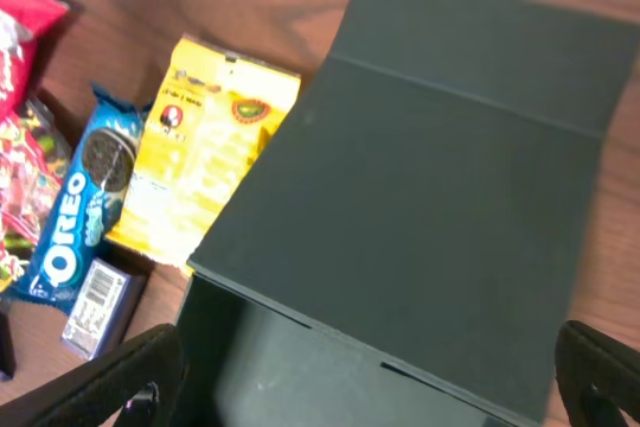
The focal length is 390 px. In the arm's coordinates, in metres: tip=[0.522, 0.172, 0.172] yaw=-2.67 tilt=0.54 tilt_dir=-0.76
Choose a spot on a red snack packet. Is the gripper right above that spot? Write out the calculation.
Red snack packet: pixel (19, 19)
Going straight down, the gripper lands at: (405, 295)
Error right in the picture ≈ -0.325 m
Error up in the picture ≈ 0.213 m
Picture right, in the arm's axes = (cos(yaw), sin(yaw)) = (cos(-2.67), sin(-2.67)) = (-0.891, -0.454)
Picture up, in the arm's axes = (-sin(yaw), cos(yaw)) = (0.454, -0.891)
Move = error right × picture right + error up × picture up = -0.325 × (-0.891, -0.454) + 0.213 × (0.454, -0.891) = (0.386, -0.042) m
Goal = tip + move = (0.522, 0.172) + (0.386, -0.042) = (0.908, 0.130) m
Distance to move = √(0.386² + (-0.042)²) = 0.388 m
Lined up (within 0.02 m)? 0.388 ≥ 0.02, so no
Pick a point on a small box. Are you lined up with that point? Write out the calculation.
Small box: pixel (112, 288)
Going straight down, the gripper lands at: (405, 295)
Error right in the picture ≈ -0.233 m
Error up in the picture ≈ -0.010 m
Picture right, in the arm's axes = (cos(yaw), sin(yaw)) = (cos(-2.67), sin(-2.67)) = (-0.891, -0.454)
Picture up, in the arm's axes = (-sin(yaw), cos(yaw)) = (0.454, -0.891)
Move = error right × picture right + error up × picture up = -0.233 × (-0.891, -0.454) + (-0.010) × (0.454, -0.891) = (0.203, 0.115) m
Goal = tip + move = (0.522, 0.172) + (0.203, 0.115) = (0.725, 0.287) m
Distance to move = √(0.203² + 0.115²) = 0.233 m
Lined up (within 0.02 m)? 0.233 ≥ 0.02, so no
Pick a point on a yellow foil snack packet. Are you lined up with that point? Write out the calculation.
Yellow foil snack packet: pixel (225, 100)
Going straight down, the gripper lands at: (405, 295)
Error right in the picture ≈ -0.134 m
Error up in the picture ≈ 0.130 m
Picture right, in the arm's axes = (cos(yaw), sin(yaw)) = (cos(-2.67), sin(-2.67)) = (-0.891, -0.454)
Picture up, in the arm's axes = (-sin(yaw), cos(yaw)) = (0.454, -0.891)
Move = error right × picture right + error up × picture up = -0.134 × (-0.891, -0.454) + 0.130 × (0.454, -0.891) = (0.178, -0.055) m
Goal = tip + move = (0.522, 0.172) + (0.178, -0.055) = (0.700, 0.117) m
Distance to move = √(0.178² + (-0.055)²) = 0.186 m
Lined up (within 0.02 m)? 0.186 ≥ 0.02, so no
